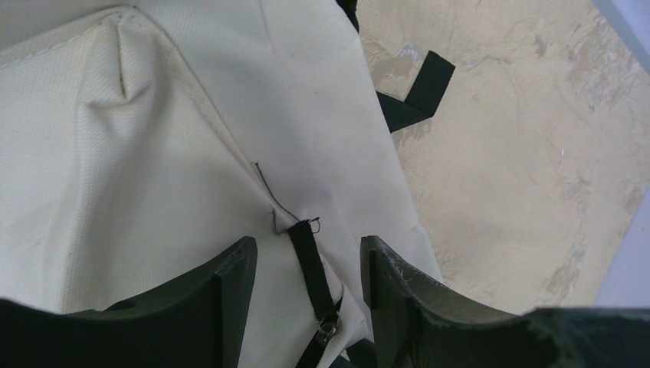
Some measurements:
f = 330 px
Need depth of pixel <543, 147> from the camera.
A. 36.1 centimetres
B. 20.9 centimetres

A. 36.1 centimetres

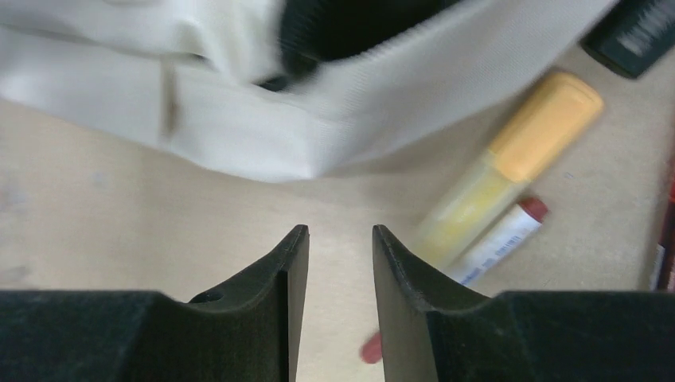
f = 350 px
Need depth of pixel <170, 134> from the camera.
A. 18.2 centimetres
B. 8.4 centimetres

A. 18.2 centimetres

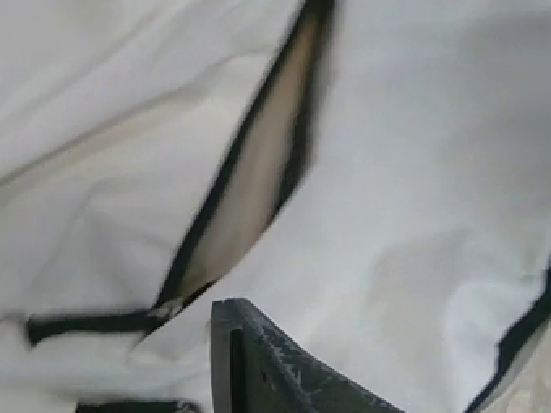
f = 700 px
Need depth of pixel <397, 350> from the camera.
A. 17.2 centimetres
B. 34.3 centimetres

B. 34.3 centimetres

